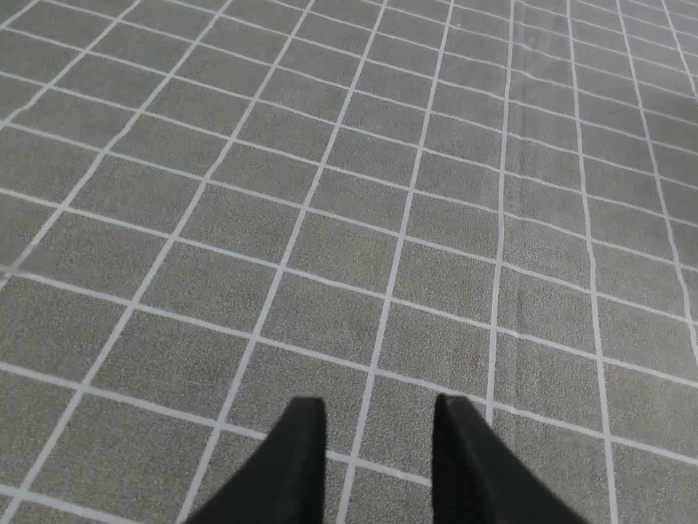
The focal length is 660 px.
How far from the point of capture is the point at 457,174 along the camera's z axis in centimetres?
35.0

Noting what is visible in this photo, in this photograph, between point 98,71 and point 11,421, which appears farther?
point 98,71

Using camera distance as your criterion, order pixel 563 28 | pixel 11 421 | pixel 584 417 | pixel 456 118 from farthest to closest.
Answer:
pixel 563 28
pixel 456 118
pixel 584 417
pixel 11 421

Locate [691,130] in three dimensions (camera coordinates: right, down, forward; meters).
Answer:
(0.231, -0.089, 0.443)

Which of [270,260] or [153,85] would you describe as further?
[153,85]

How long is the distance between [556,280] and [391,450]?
0.13 meters

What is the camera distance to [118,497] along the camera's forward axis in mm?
196

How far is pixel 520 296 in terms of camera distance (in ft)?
0.96

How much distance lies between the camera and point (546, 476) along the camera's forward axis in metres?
0.23

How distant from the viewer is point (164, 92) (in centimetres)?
34.8

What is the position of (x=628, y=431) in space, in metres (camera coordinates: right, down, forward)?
(0.108, 0.066, 0.252)

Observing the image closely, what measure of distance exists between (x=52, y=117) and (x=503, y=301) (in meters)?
0.23

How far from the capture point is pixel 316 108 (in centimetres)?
36.8

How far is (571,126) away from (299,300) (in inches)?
9.46

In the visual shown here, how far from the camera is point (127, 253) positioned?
0.26 metres

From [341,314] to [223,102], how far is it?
0.15 metres

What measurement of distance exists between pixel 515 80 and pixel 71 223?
302 millimetres

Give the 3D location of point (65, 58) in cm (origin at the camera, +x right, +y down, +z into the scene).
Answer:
(-14.9, -10.7, 35.1)

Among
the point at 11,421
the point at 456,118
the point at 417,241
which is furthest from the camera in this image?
the point at 456,118

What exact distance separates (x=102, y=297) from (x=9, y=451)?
6.5 cm

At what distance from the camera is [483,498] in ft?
0.27

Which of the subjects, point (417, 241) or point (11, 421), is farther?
point (417, 241)

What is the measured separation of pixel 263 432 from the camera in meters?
0.22
